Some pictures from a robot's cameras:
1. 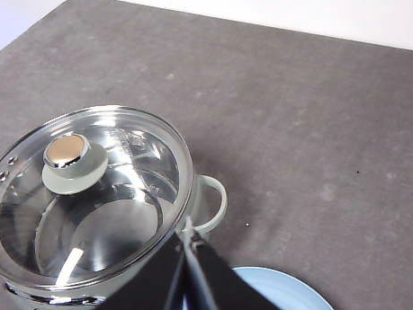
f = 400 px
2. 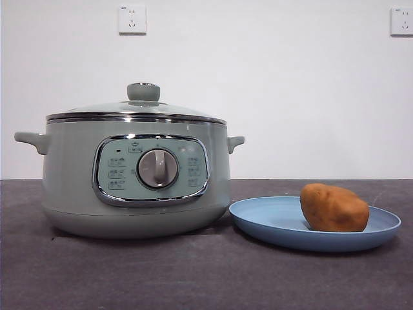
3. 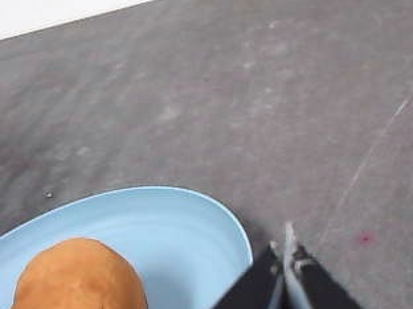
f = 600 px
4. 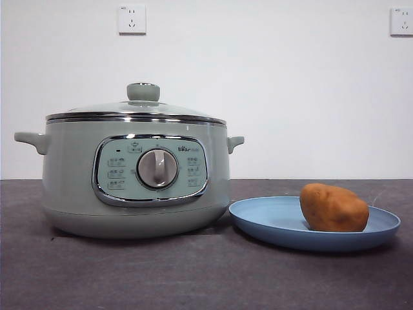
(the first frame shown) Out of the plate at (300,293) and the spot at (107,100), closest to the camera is the plate at (300,293).
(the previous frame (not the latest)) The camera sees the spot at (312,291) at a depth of 4.0 inches.
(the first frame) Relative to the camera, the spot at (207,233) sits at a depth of 18.3 inches.
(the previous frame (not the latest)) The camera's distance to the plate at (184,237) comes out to 13.5 inches.
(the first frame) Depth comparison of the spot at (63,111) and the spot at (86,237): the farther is the spot at (63,111).
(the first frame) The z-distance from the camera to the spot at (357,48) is 28.8 inches.
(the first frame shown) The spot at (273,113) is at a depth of 25.7 inches.
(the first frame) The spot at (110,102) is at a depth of 28.6 inches.
